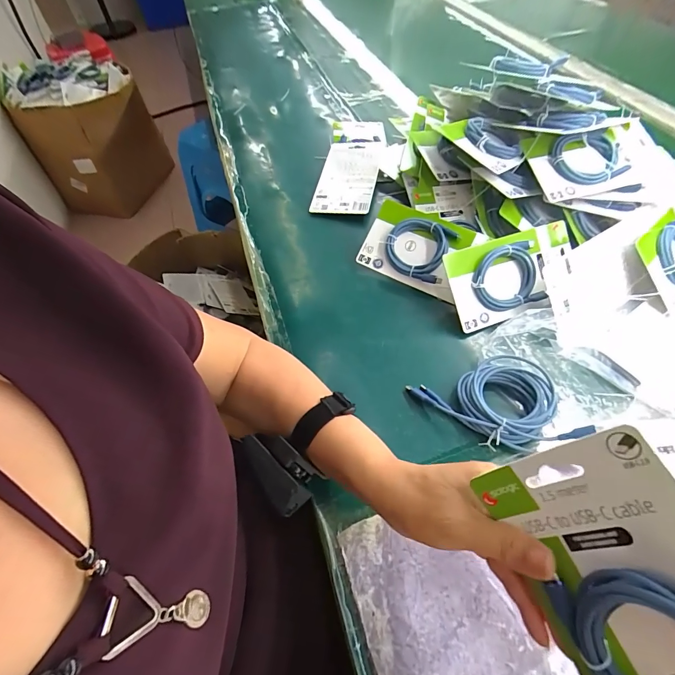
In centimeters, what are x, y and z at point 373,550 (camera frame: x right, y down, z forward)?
(3.2, 18.7, 32.8)

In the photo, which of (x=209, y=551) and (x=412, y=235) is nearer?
(x=209, y=551)

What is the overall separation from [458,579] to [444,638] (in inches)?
1.68

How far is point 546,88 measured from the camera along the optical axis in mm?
465

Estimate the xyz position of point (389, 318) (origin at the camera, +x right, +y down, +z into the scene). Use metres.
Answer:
(0.068, -0.025, 0.485)

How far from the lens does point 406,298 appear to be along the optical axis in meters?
0.50

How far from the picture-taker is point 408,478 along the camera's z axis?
25.4cm

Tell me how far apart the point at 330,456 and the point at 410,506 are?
0.254 feet

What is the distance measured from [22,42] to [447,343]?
9.015 ft

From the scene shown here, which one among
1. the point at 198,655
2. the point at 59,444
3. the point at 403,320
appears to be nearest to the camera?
the point at 59,444

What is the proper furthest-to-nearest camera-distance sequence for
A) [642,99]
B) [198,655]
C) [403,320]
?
[642,99], [403,320], [198,655]

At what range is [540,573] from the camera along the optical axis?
7.93 inches

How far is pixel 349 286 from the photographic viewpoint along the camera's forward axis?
535 millimetres

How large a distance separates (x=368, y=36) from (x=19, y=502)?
244.8 centimetres

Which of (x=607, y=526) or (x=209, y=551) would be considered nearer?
(x=607, y=526)

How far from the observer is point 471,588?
0.31 m

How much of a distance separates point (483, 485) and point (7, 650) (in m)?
0.24

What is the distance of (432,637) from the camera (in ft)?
0.95

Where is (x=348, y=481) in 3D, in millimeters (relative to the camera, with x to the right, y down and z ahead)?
(9, 113, 292)

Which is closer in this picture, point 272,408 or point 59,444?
point 59,444

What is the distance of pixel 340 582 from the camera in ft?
1.03

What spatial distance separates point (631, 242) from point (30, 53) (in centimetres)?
277.4

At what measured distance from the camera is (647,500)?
0.576 ft
